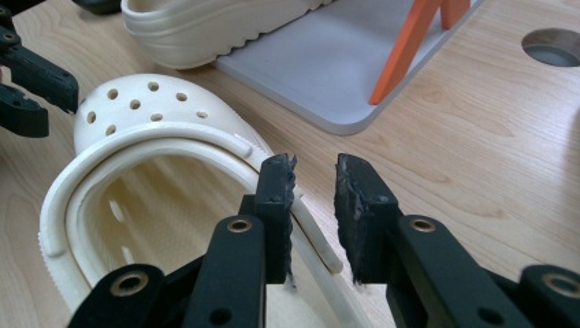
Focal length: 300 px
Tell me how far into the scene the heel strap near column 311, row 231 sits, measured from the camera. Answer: 10 cm
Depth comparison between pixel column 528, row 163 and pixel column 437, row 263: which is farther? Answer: Pixel column 528, row 163
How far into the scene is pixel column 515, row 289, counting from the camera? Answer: 6 cm
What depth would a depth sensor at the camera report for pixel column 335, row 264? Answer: 11 cm
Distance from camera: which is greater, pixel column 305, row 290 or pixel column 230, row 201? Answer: Pixel column 230, row 201
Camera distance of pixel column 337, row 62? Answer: 25 cm
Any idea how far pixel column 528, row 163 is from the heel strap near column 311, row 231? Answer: 17 cm
